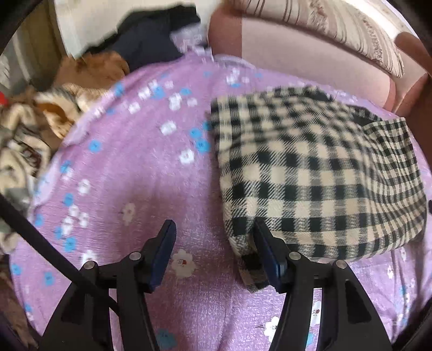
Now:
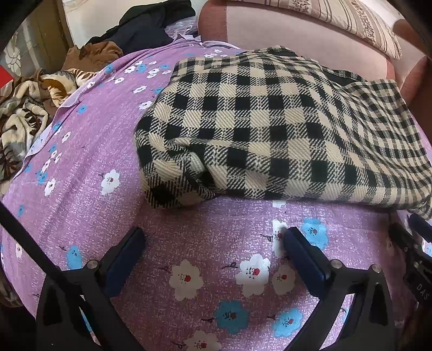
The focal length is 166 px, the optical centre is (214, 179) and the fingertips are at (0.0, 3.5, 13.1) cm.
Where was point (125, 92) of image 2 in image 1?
[149, 129]
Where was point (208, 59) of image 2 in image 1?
[250, 102]
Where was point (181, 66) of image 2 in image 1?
[221, 108]
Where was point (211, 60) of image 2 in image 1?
[253, 103]
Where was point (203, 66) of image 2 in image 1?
[248, 112]
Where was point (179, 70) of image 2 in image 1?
[220, 113]
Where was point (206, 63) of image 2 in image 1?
[250, 108]
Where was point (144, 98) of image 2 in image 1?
[181, 145]
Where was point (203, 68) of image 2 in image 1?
[251, 117]
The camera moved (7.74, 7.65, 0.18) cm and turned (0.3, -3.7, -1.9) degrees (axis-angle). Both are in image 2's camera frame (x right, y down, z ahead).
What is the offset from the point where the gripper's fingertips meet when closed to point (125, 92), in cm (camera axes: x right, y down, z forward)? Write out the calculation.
Same point in image 1: (149, 129)
Lens distortion: too large to triangulate
Depth by eye ≈ 23.4 cm
Right of the camera ≈ -15.8 cm
Down from the camera ≈ -15.5 cm
Offset = (right, down, depth) - fingertips = (-15.8, -15.5, 23.4) - (0.0, 3.5, 13.1) = (-15.8, -19.0, 10.3) cm
Is that point where the fingertips would close? no
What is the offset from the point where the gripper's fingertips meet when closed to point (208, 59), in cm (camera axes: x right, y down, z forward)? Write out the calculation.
Same point in image 1: (250, 102)
Lens distortion: too large to triangulate
Depth by eye ≈ 20.7 cm
Right of the camera ≈ -1.0 cm
Down from the camera ≈ -18.5 cm
Offset = (right, down, depth) - fingertips = (-1.0, -18.5, 20.7) - (0.0, 3.5, 13.1) = (-1.0, -22.0, 7.6) cm
Is that point where the fingertips would close? no
